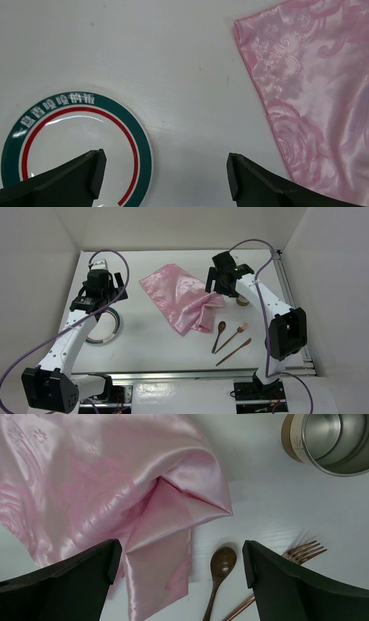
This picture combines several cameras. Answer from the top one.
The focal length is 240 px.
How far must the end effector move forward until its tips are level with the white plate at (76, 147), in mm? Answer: Roughly 110 mm
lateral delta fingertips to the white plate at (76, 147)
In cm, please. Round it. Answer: Left by 13 cm
